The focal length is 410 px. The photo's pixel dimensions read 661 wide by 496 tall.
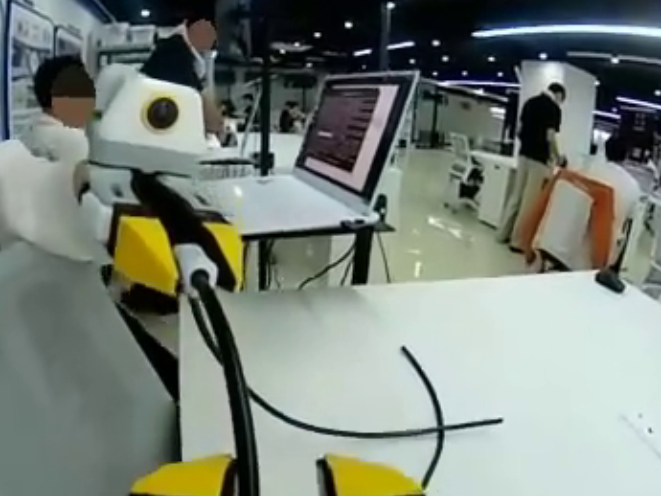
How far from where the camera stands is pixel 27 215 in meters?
0.254

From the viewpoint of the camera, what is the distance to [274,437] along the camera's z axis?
38.2cm

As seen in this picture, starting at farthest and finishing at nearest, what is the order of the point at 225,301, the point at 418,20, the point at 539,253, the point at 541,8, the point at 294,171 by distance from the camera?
the point at 418,20 → the point at 541,8 → the point at 539,253 → the point at 294,171 → the point at 225,301

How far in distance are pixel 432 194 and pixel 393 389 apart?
186.20 inches

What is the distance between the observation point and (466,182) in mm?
4282

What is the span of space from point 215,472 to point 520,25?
16.815ft

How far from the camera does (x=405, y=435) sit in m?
0.401

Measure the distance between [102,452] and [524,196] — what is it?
3.529 meters

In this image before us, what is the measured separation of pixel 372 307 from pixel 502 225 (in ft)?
10.817

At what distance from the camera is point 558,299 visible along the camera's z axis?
2.586 ft

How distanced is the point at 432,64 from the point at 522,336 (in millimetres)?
5296

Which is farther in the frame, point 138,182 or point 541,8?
point 541,8

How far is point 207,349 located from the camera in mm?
514

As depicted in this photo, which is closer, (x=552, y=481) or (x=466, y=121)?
(x=552, y=481)

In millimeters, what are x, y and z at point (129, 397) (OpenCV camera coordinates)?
(-187, 140, 327)

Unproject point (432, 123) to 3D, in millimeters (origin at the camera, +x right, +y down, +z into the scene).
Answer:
(1412, -1710, 5247)

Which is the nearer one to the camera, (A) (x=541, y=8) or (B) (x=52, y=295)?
(B) (x=52, y=295)

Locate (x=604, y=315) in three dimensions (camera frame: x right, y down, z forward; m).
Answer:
(0.614, 0.132, 0.737)

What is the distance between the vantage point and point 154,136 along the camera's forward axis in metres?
0.232

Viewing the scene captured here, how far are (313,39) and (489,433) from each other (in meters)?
4.890

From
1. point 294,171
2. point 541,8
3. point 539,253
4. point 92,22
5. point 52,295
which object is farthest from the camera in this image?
point 541,8

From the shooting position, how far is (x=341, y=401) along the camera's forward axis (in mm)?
447

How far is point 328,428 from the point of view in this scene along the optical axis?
0.404m
